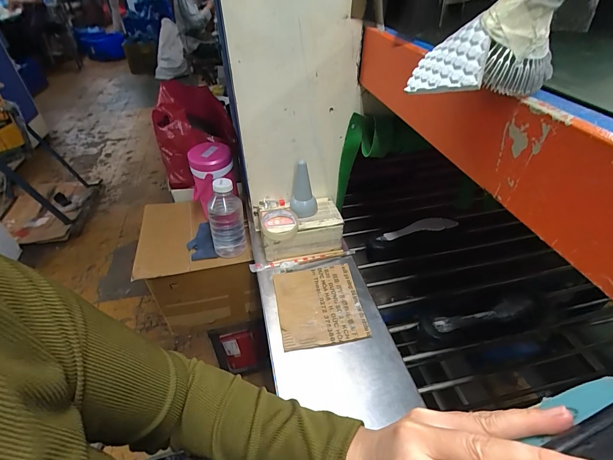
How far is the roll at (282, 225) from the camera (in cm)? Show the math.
Opposite edges: (261, 225), (298, 225)
Real span ≈ 8.7 cm
Apparent span = 298 − 261 = 37 px
Focal length ≈ 320 px
Depth = focal length × real span / apparent span = 320 × 8.7 / 37 = 75.2 cm
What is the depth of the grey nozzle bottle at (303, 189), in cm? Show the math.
Opposite edges: (297, 162), (312, 216)
Real span ≈ 13.2 cm
Apparent span = √((312 − 297)² + (216 − 162)²) = 56 px
Depth = focal length × real span / apparent span = 320 × 13.2 / 56 = 75.4 cm
